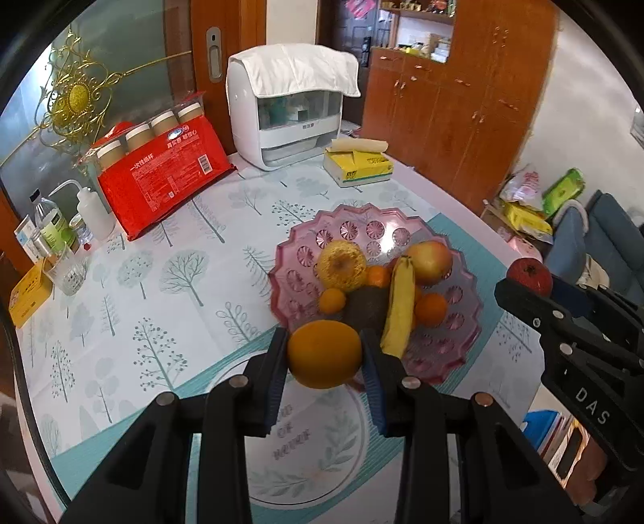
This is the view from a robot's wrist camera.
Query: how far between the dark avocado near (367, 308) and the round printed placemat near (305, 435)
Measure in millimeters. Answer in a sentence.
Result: The round printed placemat near (305, 435) lies at a distance from the dark avocado near (367, 308) of about 167 mm.
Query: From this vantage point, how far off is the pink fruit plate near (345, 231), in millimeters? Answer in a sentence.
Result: The pink fruit plate near (345, 231) is at a depth of 375 mm.
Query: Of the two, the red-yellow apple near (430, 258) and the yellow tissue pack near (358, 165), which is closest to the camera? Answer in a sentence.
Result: The nearer to the camera, of the red-yellow apple near (430, 258) and the yellow tissue pack near (358, 165), is the red-yellow apple.
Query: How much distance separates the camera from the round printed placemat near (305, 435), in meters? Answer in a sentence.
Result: Relative to the camera, the round printed placemat near (305, 435) sits at a depth of 0.24 m.
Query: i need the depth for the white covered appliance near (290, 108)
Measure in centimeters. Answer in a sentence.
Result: The distance between the lens and the white covered appliance near (290, 108) is 45 cm.
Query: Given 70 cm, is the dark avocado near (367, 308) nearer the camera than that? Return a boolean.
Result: True
